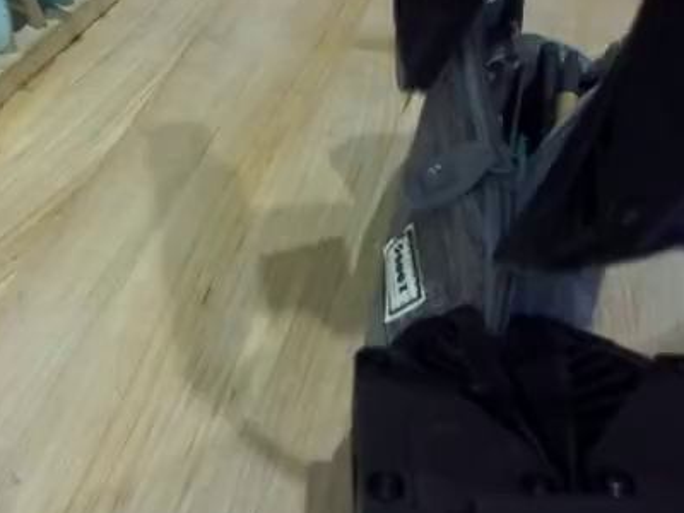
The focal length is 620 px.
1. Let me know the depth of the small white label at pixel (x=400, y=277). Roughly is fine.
0.23 meters
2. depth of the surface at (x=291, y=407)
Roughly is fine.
0.25 meters
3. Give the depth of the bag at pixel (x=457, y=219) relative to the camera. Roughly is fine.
0.21 meters
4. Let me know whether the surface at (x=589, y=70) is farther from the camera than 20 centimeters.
Yes
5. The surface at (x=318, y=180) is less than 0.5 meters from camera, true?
Yes
